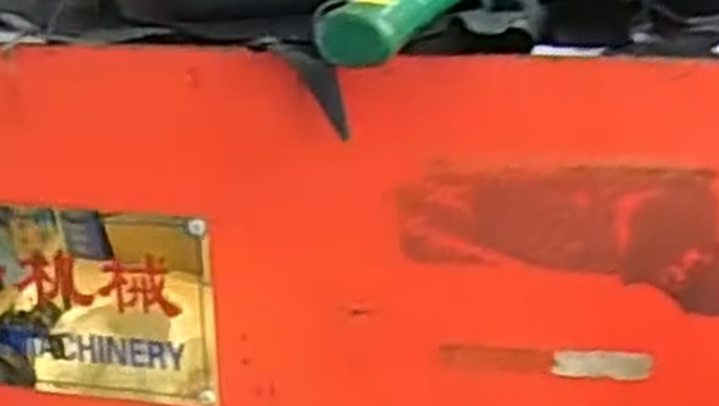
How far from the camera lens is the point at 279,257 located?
496 millimetres

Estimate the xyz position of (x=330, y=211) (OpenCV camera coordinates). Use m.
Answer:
(-0.014, 0.004, 0.480)

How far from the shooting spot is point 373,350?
50.0 cm

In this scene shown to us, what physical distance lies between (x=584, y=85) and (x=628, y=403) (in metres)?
0.15

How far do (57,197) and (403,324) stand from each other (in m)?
0.18

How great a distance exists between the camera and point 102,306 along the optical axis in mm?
528

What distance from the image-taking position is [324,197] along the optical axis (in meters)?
0.48

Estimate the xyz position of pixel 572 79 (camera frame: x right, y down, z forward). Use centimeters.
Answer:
(9.0, -5.2, 43.7)

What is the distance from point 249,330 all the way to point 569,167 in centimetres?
17.8

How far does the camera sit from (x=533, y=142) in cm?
44.9

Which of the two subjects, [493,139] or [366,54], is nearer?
[366,54]

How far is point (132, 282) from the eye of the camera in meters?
0.52

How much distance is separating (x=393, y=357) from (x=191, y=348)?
10.4 centimetres

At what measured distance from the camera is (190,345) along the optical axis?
1.711 ft

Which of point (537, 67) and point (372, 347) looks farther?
point (372, 347)

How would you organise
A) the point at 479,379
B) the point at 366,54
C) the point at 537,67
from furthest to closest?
the point at 479,379 → the point at 537,67 → the point at 366,54

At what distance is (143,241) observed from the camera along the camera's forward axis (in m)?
0.51

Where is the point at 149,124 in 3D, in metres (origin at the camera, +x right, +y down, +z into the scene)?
(-0.099, -0.037, 0.487)

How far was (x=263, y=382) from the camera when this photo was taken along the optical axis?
20.40 inches

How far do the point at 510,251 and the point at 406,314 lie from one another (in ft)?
0.20

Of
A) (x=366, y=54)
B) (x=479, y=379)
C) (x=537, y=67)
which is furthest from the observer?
(x=479, y=379)

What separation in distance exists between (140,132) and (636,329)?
9.71 inches
